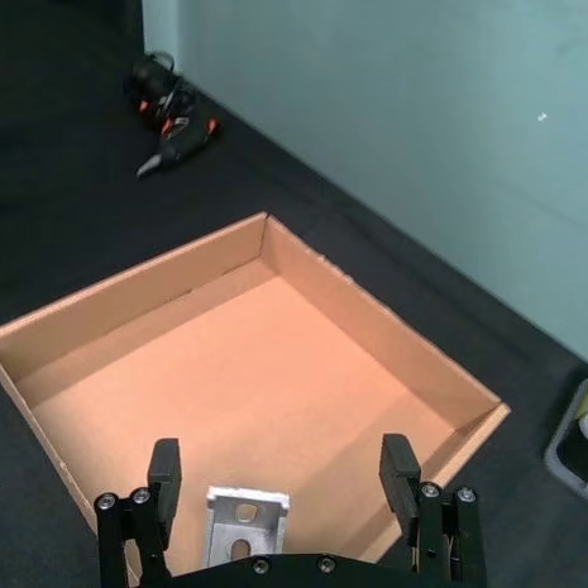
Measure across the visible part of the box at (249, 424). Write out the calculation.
Real span ≈ 20.3 cm
Endpoints: (84, 290), (393, 541)
Span in pixels = √((393 − 84)² + (541 − 290)²) = 398 px
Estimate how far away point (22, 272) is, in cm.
34.3
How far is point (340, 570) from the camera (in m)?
0.10
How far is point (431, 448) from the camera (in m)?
0.29
